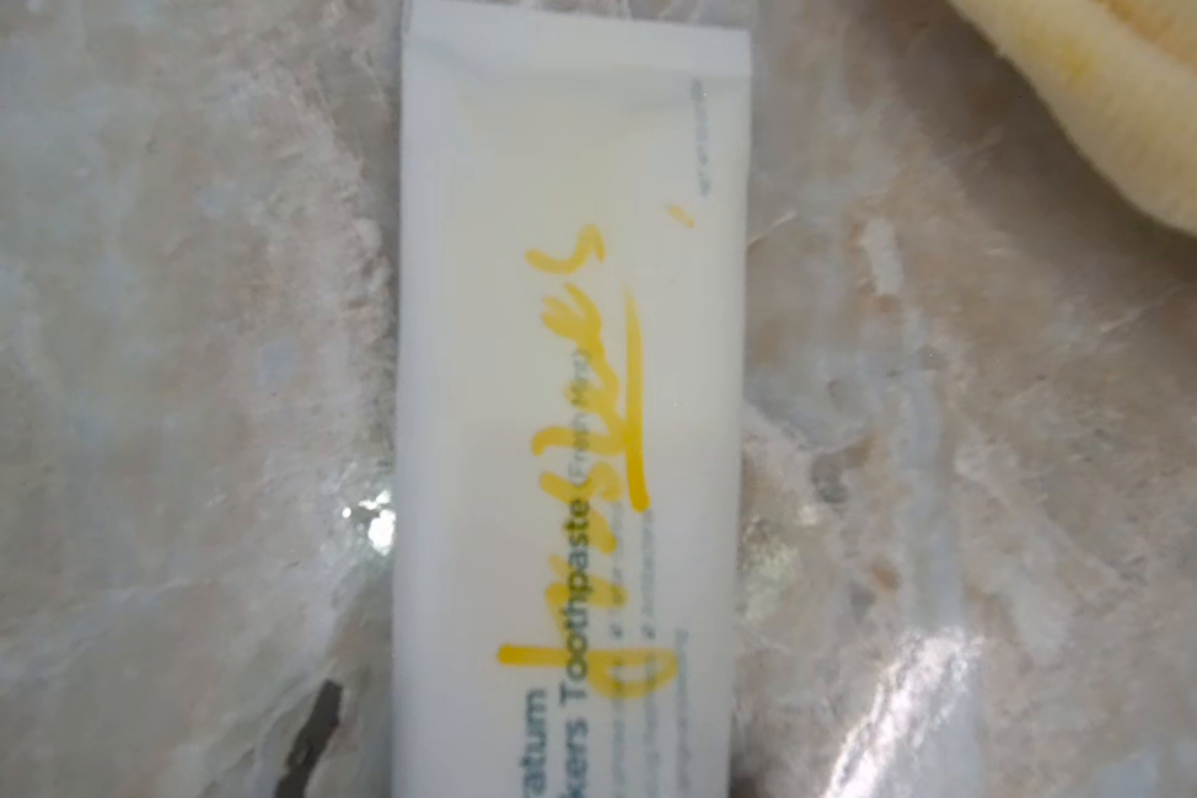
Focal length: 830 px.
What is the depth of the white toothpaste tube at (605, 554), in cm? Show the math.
Real span ≈ 4.0 cm
Edge pixels: (393, 551), (735, 557)
Span in pixels = √((735 − 393)² + (557 − 551)²) = 342 px
Distance = focal length × real span ÷ span in pixels = 830 × 4.0 ÷ 342 = 9.7 cm
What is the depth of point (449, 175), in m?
0.101
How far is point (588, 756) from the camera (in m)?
0.090
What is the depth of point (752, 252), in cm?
11.6
